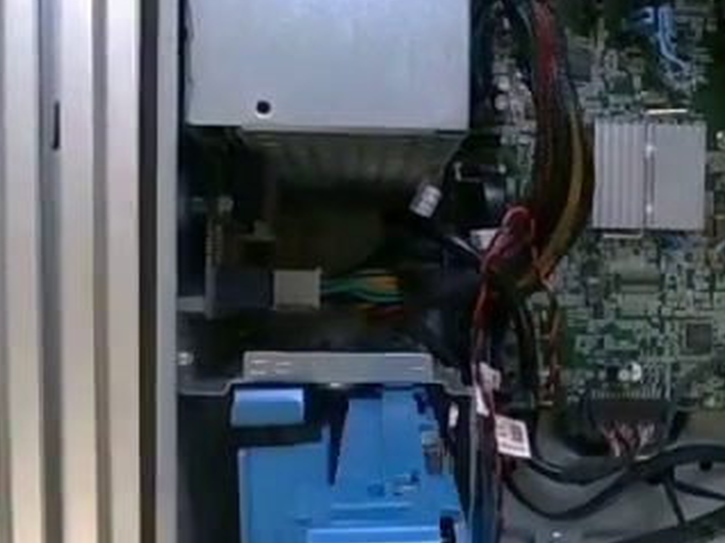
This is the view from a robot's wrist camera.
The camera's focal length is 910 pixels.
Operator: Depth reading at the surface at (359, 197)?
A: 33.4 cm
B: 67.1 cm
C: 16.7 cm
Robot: A
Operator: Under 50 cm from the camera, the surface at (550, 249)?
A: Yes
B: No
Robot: A
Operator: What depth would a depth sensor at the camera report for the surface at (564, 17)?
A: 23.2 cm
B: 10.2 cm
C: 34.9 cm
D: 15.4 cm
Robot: C
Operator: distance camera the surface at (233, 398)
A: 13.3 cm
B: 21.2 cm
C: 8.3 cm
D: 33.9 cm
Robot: B
